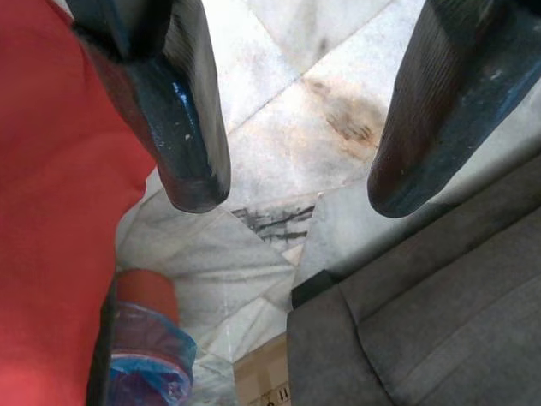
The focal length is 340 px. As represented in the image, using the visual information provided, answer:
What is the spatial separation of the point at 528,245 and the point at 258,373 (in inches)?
31.95

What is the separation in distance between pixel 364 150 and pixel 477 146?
0.724 meters

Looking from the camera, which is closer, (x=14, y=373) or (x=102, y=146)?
(x=14, y=373)

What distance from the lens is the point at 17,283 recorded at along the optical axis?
0.274 metres

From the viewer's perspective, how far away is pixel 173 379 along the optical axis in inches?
28.78

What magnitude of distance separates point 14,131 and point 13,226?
4.13 inches

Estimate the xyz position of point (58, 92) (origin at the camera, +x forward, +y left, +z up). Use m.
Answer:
(0.420, 0.264, 0.137)

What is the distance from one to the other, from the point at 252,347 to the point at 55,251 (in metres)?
0.909

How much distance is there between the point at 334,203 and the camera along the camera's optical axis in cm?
83.1

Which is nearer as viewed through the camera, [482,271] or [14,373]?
[14,373]

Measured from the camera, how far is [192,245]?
832 mm

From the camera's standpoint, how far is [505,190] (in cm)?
77.2

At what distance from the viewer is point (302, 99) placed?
67.3cm

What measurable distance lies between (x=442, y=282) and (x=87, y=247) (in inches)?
25.37

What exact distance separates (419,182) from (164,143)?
5.7 centimetres

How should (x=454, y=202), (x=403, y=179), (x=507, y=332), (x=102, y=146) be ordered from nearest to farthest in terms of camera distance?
(x=403, y=179)
(x=102, y=146)
(x=507, y=332)
(x=454, y=202)

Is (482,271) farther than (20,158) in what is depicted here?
Yes

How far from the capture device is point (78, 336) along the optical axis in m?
0.308

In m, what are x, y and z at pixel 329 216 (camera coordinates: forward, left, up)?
(0.851, -0.148, -0.034)

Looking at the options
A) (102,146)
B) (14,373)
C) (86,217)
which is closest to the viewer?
(14,373)

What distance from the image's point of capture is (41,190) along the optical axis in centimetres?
33.0

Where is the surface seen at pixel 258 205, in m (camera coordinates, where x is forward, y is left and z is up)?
(0.797, 0.029, -0.005)

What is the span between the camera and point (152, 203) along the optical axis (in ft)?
2.467
